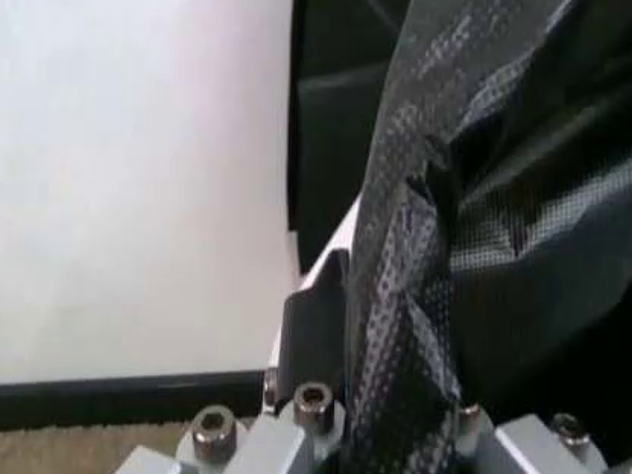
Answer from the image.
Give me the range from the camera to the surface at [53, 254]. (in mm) 425 millimeters
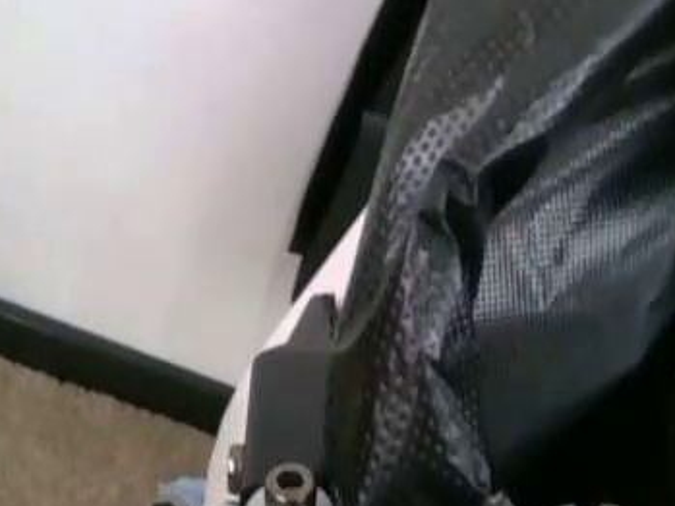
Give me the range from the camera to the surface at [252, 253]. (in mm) 487 millimeters
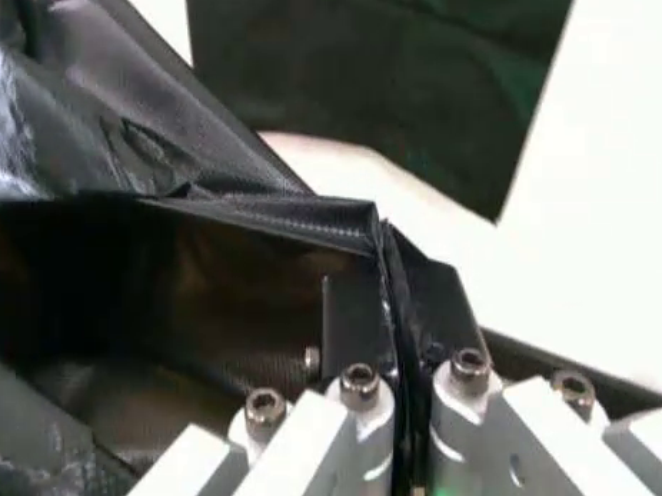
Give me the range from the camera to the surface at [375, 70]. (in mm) 415 millimeters
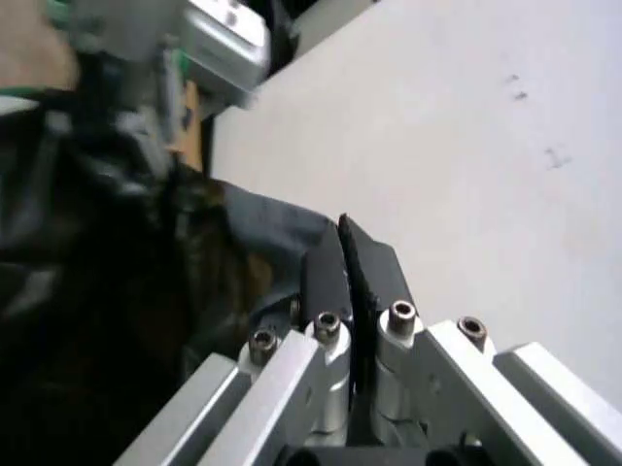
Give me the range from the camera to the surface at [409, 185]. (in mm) 543 millimeters
